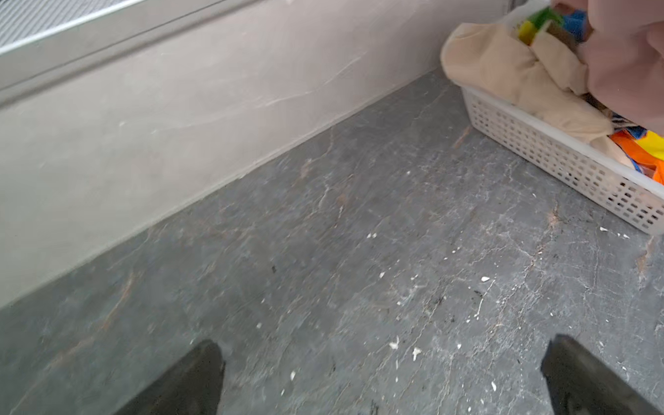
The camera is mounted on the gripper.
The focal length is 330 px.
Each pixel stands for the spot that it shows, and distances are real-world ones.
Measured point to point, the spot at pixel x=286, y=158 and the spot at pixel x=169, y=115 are 17 cm apart.
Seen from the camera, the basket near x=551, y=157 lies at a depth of 38 cm.
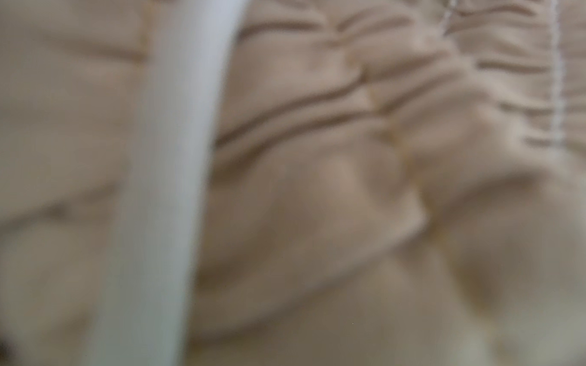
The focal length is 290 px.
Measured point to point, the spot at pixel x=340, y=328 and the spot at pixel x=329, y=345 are 1 cm apart.
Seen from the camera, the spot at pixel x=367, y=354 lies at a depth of 8 cm.
